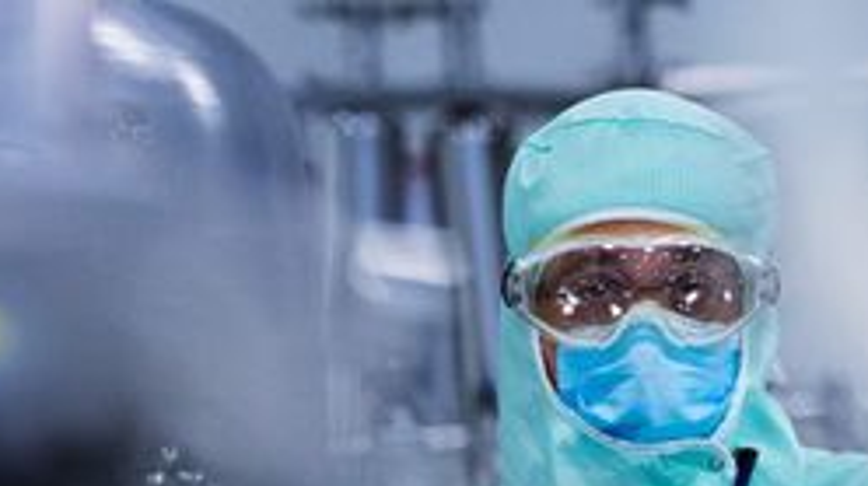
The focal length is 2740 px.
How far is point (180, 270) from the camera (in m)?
1.628
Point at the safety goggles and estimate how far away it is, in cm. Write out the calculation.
Position in the image: (638, 281)
Opposite edges: (505, 288), (778, 288)
Size in pixels = 778 - 505 = 273 px
Actual size ≈ 16.6 cm
Distance from the camera = focal length · actual size / size in pixels = 2740 · 16.6 / 273 = 166.6 cm
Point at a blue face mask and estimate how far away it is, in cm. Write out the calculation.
Position in the image: (649, 386)
Opposite edges: (558, 382), (733, 386)
Size in pixels = √((733 - 558)² + (386 - 382)²) = 175 px
Actual size ≈ 10.6 cm
Distance from the camera = focal length · actual size / size in pixels = 2740 · 10.6 / 175 = 166.0 cm
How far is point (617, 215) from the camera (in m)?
1.650
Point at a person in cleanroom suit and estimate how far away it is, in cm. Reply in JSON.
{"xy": [670, 379], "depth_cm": 165.3}
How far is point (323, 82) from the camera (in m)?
1.672
